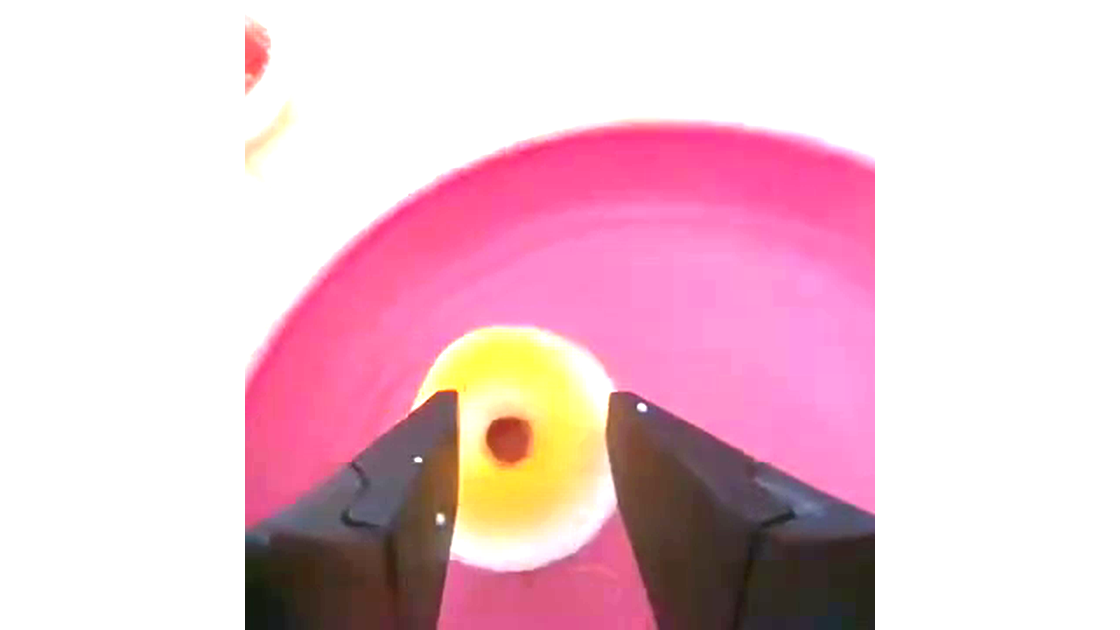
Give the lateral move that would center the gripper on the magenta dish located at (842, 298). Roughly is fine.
Right by 7 cm
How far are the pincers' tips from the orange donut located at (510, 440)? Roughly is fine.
2 cm
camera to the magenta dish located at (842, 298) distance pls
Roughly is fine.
13 cm
